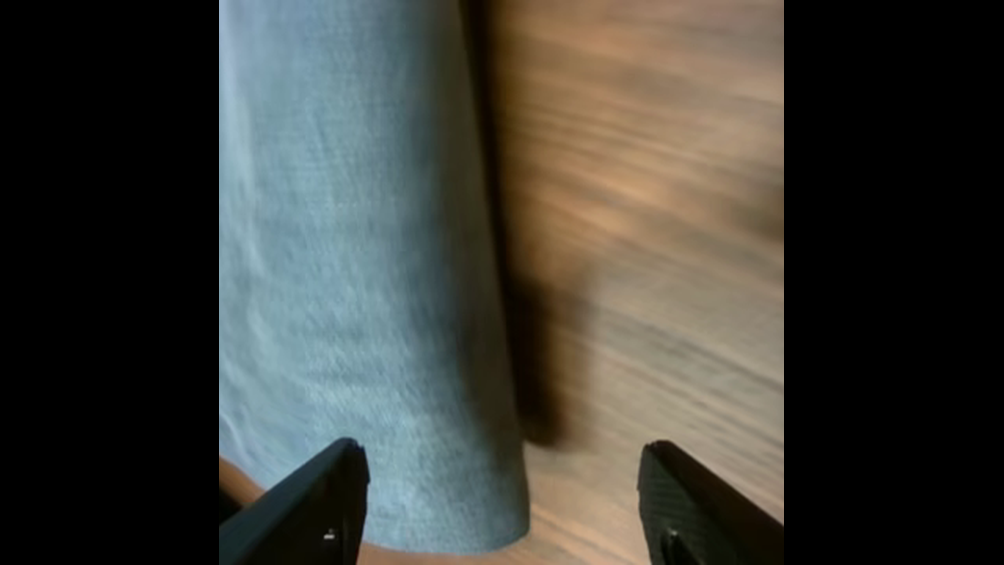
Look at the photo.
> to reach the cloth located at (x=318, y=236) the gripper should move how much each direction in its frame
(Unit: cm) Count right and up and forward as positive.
[-5.5, 2.0, 7.1]
